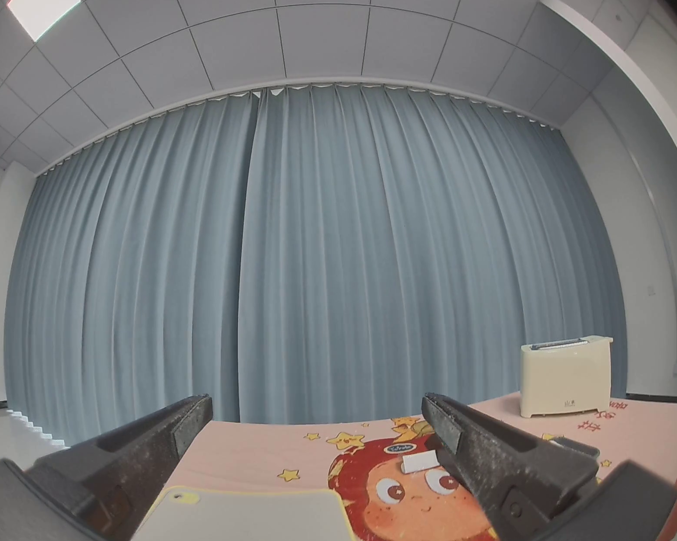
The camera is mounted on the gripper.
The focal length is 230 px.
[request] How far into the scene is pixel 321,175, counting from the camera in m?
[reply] 1.277
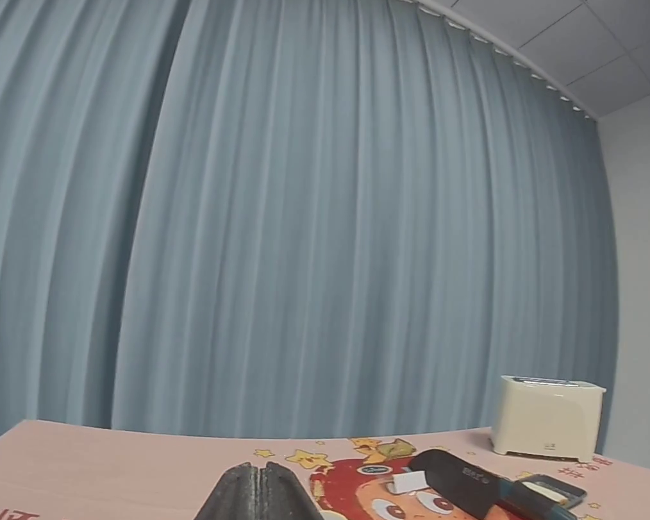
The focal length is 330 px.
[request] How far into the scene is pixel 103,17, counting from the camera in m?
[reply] 1.047
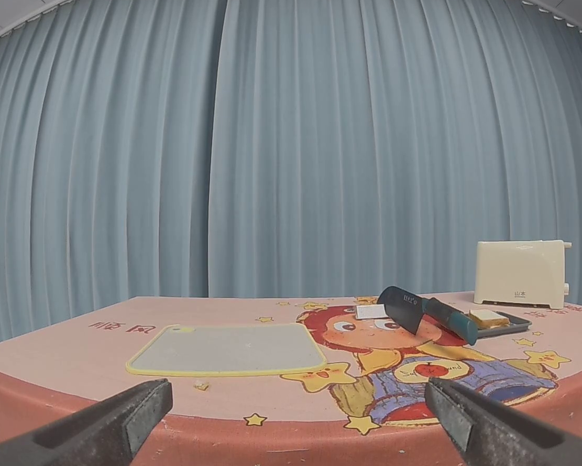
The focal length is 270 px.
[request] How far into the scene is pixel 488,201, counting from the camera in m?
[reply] 1.278
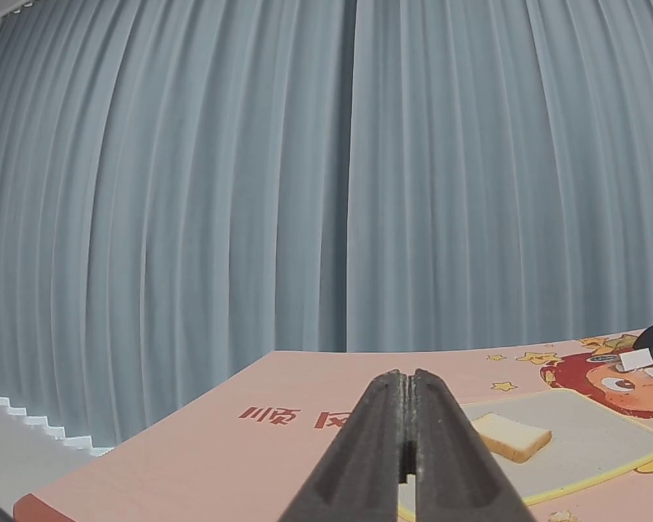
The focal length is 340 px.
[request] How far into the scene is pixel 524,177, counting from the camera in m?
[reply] 1.076
